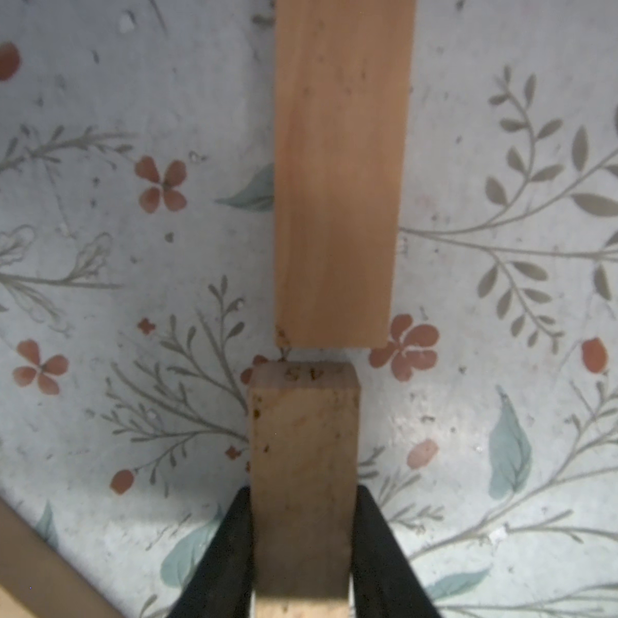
Query: Say how far the tool tip is from the plain tan block at (303, 455). Tell me briefly.
Result: Estimated at 2.5 cm.
